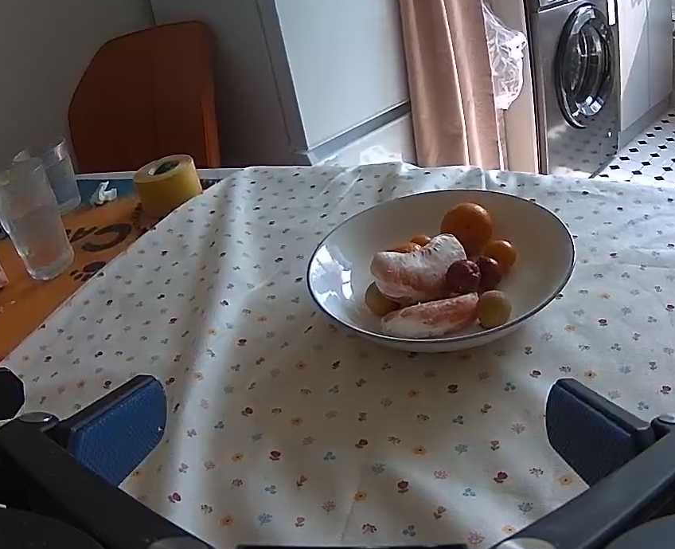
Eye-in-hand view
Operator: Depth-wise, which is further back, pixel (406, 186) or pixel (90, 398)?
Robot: Pixel (406, 186).
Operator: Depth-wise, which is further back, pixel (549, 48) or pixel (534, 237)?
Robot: Pixel (549, 48).
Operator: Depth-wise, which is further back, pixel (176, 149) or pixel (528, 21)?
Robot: Pixel (528, 21).
